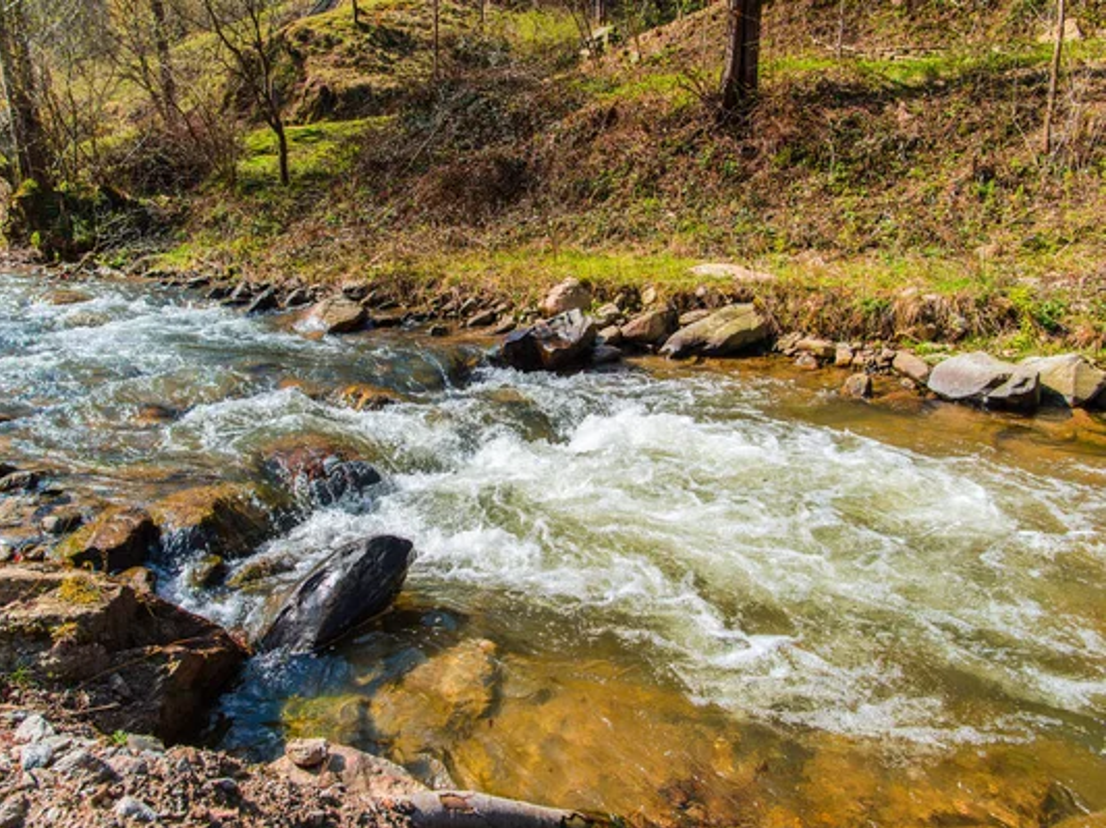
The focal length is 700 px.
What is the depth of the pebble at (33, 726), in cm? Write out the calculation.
Opposite edges: (14, 737), (51, 724)
True size ≈ 14.8 cm
Size in pixels = √((51 - 14)² + (737 - 724)²) = 39 px
Depth = focal length × true size / size in pixels = 700 × 14.8 / 39 = 265.6 cm
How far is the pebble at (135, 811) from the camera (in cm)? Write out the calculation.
Opposite edges: (114, 806), (157, 815)
True size ≈ 13.6 cm
Size in pixels = √((157 - 114)² + (815 - 806)²) = 44 px
Depth = focal length × true size / size in pixels = 700 × 13.6 / 44 = 216.4 cm
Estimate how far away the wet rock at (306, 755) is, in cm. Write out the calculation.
Opposite edges: (284, 753), (328, 753)
True size ≈ 18.4 cm
Size in pixels = 328 - 284 = 44 px
Depth = focal length × true size / size in pixels = 700 × 18.4 / 44 = 292.7 cm
